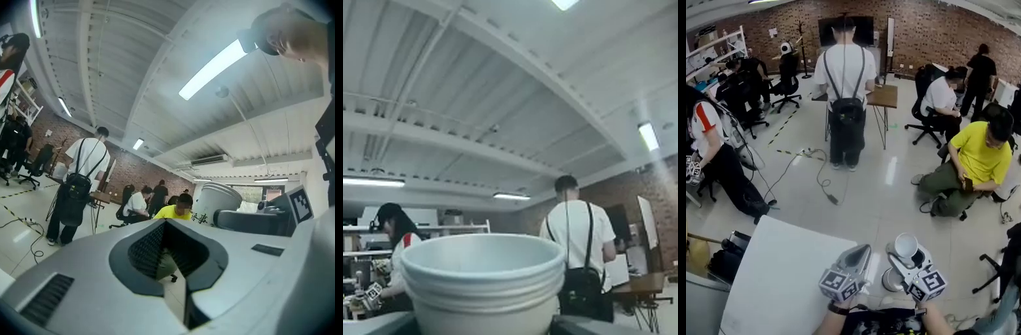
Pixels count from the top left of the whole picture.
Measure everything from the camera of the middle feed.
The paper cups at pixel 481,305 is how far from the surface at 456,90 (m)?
2.35 meters

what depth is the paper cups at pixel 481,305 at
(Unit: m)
0.05 meters

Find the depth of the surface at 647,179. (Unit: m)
3.86 meters

